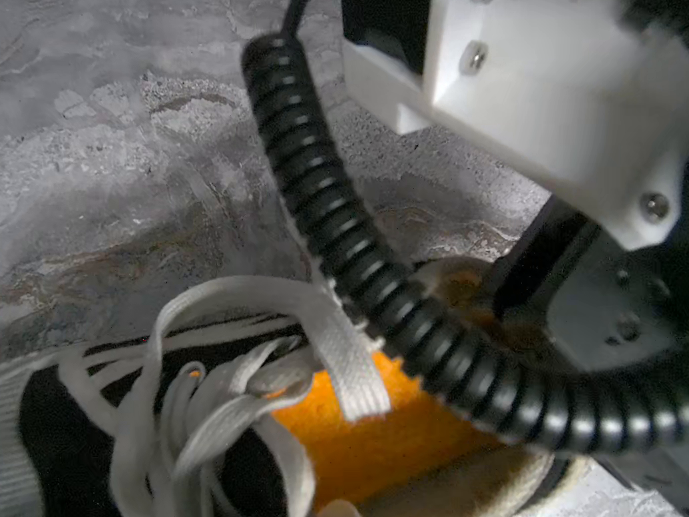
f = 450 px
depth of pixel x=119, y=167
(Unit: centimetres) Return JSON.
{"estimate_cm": 18.4}
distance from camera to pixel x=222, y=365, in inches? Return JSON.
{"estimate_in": 4.6}
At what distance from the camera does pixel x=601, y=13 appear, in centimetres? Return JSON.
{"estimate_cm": 9.6}
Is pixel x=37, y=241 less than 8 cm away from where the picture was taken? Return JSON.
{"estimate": false}
